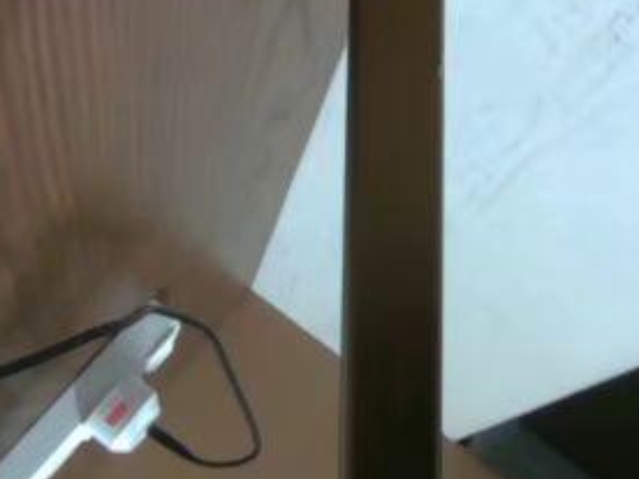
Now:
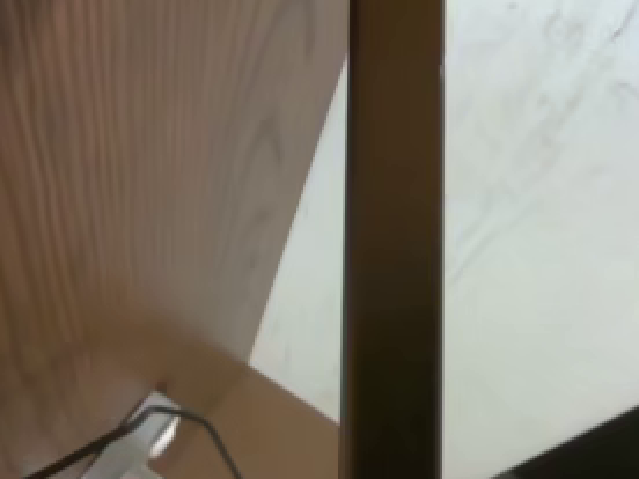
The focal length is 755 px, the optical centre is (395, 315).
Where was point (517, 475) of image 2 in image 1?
[522, 424]
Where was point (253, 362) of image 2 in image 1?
[257, 286]
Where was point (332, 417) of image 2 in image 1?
[335, 351]
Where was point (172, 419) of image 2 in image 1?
[171, 329]
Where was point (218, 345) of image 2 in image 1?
[222, 264]
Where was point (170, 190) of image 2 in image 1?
[184, 46]
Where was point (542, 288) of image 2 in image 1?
[584, 215]
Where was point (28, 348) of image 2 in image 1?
[8, 214]
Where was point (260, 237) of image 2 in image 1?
[277, 139]
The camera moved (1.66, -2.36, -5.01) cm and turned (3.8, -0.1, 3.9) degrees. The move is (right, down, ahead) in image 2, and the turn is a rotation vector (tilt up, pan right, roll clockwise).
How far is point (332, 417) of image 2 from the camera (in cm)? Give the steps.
Match in image 1: (335, 351)
Lens distortion: small
Corrected for the turn = (335, 351) rotated by (-3.8, 0.1, -3.9) degrees = (340, 405)
Parallax in y = 405 − 417 = -12 px
Pixels from centre = 405 − 315 = 90 px
Depth = (focal length × move down − pixels from centre × move ahead) / parallax = (755 × (-2.36) − 90 × (-5.01)) / (-12) = (-1781.8 − (-450.9)) / (-12) = -1330.9 / (-12) = 110.9 cm
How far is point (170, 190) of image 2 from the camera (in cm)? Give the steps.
Match in image 1: (184, 46)
Lens distortion: small
Corrected for the turn = (184, 46) rotated by (-3.8, 0.1, -3.9) degrees = (174, 116)
Parallax in y = 116 − 190 = -74 px
Pixels from centre = 116 − 315 = -199 px
Depth = (focal length × move down − pixels from centre × move ahead) / parallax = (755 × (-2.36) − (-199) × (-5.01)) / (-74) = (-1781.8 − 996.99) / (-74) = -2778.79 / (-74) = 37.6 cm
